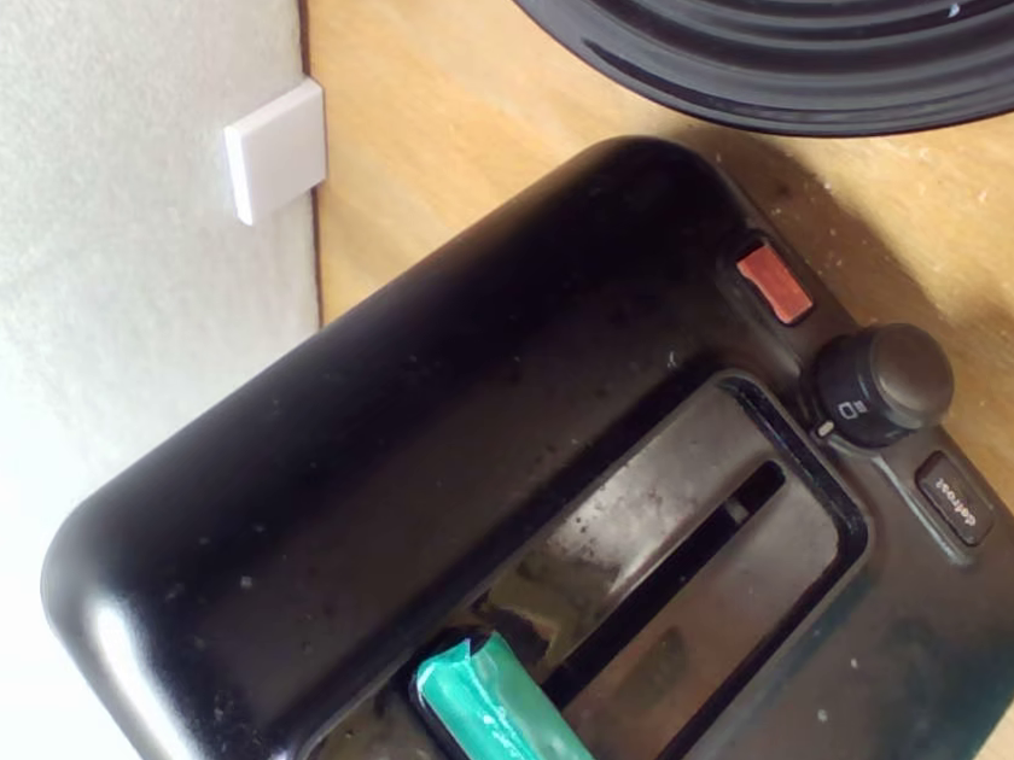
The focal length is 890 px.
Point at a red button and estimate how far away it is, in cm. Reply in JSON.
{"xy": [759, 267], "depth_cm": 22.5}
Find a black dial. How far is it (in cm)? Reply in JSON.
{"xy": [884, 381], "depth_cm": 20.5}
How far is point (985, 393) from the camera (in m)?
0.236
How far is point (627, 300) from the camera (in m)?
0.214
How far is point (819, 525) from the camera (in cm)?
21.0
